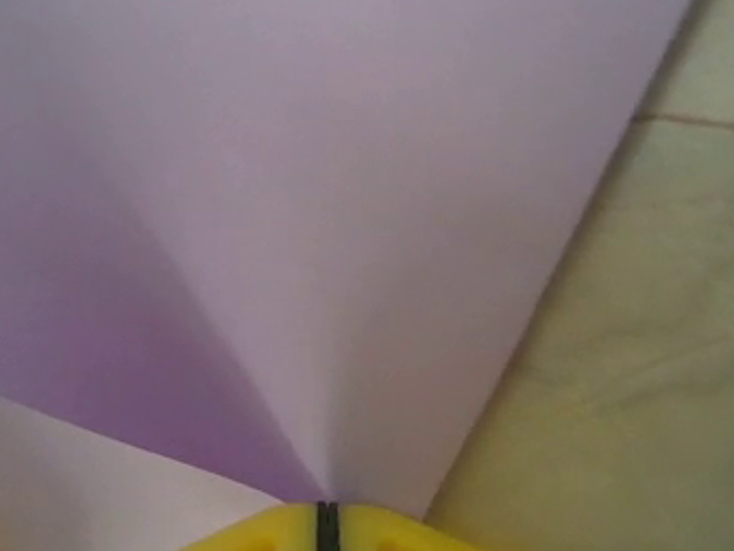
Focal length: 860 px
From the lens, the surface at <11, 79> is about 0.10m away.
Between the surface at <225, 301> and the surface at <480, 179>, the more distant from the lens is the surface at <225, 301>.
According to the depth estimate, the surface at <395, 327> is 0.08m from the camera.
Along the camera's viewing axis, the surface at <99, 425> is 0.10m out.
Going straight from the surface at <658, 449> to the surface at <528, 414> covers 0.01m.
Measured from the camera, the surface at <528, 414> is 0.08m away.
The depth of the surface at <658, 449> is 0.07m.
